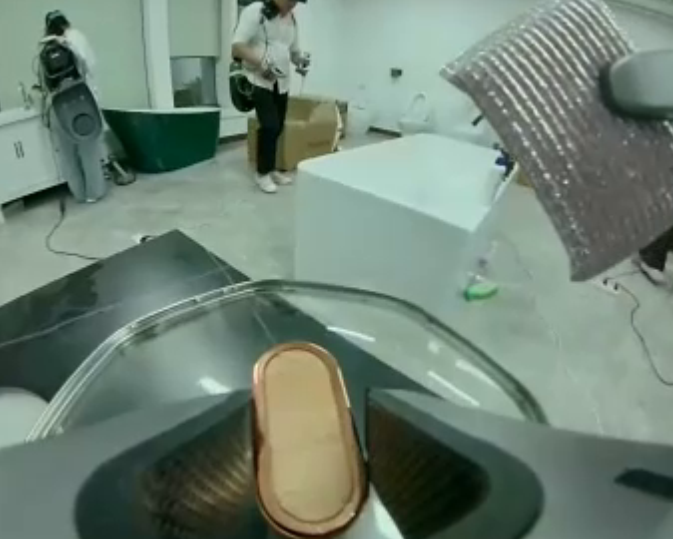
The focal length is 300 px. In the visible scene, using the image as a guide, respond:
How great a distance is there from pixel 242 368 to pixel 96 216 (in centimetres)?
232.2

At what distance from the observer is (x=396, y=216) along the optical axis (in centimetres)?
97.7

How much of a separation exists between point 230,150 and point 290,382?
3.619 m

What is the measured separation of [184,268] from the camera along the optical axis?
27.0cm

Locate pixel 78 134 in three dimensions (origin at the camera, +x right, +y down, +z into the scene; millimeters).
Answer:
(-1798, -928, 1550)

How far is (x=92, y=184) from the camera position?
6.147 feet

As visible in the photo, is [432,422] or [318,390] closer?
[432,422]

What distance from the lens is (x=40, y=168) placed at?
1642 mm

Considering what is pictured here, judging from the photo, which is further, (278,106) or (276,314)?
(278,106)

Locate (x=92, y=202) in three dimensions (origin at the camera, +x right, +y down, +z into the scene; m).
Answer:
(-1.926, -0.508, 1.913)

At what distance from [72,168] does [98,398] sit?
2544mm

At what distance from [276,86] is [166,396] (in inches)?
93.07

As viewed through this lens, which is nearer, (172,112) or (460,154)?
(460,154)

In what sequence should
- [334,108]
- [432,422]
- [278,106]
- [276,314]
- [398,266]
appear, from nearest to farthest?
[432,422]
[276,314]
[398,266]
[278,106]
[334,108]

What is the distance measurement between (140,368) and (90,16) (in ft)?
11.747

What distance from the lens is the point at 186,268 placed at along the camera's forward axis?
0.271 meters

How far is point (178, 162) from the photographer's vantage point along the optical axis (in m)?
2.598

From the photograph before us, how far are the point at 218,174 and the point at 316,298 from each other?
106.90 inches

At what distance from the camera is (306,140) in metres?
2.759

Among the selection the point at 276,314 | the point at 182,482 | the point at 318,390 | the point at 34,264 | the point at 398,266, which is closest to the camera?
the point at 182,482

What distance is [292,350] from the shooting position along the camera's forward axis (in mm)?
126

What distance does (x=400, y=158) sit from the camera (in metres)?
1.388

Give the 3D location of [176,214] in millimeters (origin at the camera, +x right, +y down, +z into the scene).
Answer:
(-1110, -375, 1899)
